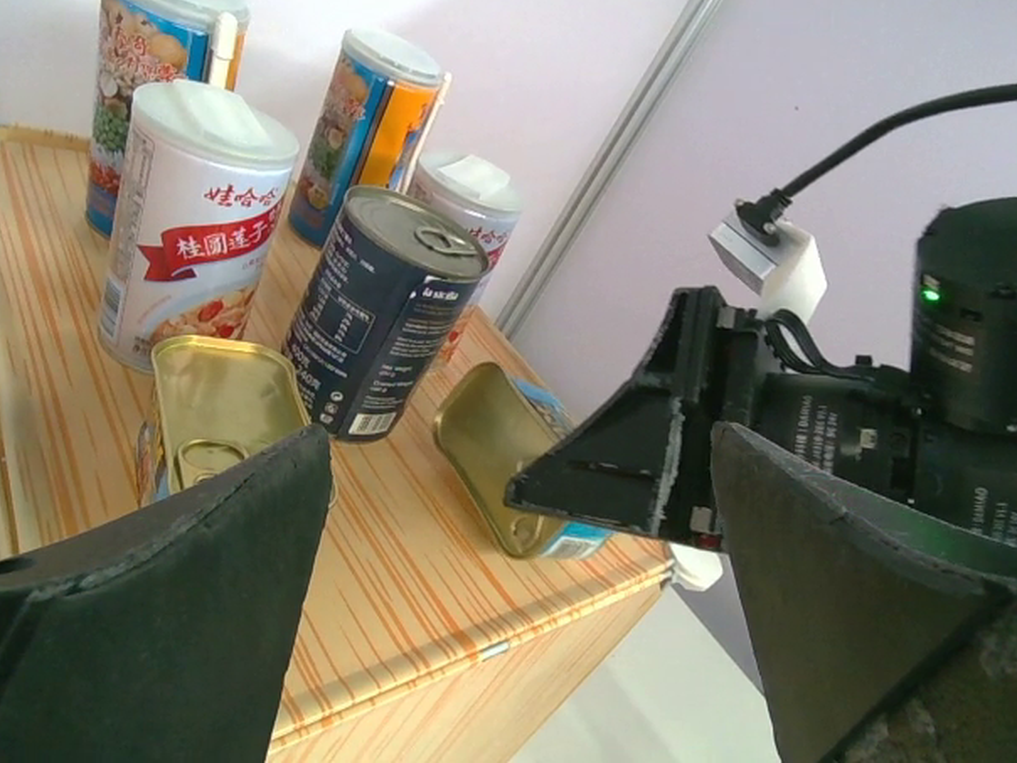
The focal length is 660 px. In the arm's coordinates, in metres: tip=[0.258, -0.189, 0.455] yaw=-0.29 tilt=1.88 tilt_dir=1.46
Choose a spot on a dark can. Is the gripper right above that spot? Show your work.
Dark can: at (398, 273)
Going straight down, the gripper lands at: (320, 740)
Gap right in the image ≈ -0.038 m, ignoring height (the point only appears right of the landing spot because of the viewpoint)
Gap up in the image ≈ 0.145 m
Image right, in the arm's axes = (cos(yaw), sin(yaw)) = (cos(-0.29), sin(-0.29)) = (0.958, -0.286)
Image up, in the arm's axes = (-sin(yaw), cos(yaw)) = (0.286, 0.958)
Move = gap right · image right + gap up · image up = -0.038 · (0.958, -0.286) + 0.145 · (0.286, 0.958) = (0.005, 0.150) m
Target = tip + move = (0.258, -0.189) + (0.005, 0.150) = (0.263, -0.039) m
Distance to move = √(0.005² + 0.150²) = 0.150 m
Lined up (within 0.02 m)? 0.150 ≥ 0.02, so no
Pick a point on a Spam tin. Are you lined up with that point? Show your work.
Spam tin: at (495, 421)
Going straight down, the gripper lands at: (320, 740)
Gap right in the image ≈ 0.035 m
Gap up in the image ≈ 0.145 m
Image right, in the arm's axes = (cos(yaw), sin(yaw)) = (cos(-0.29), sin(-0.29)) = (0.958, -0.286)
Image up, in the arm's axes = (-sin(yaw), cos(yaw)) = (0.286, 0.958)
Move = gap right · image right + gap up · image up = 0.035 · (0.958, -0.286) + 0.145 · (0.286, 0.958) = (0.075, 0.129) m
Target = tip + move = (0.258, -0.189) + (0.075, 0.129) = (0.333, -0.060) m
Distance to move = √(0.075² + 0.129²) = 0.149 m
Lined up (within 0.02 m)? 0.149 ≥ 0.02, so no
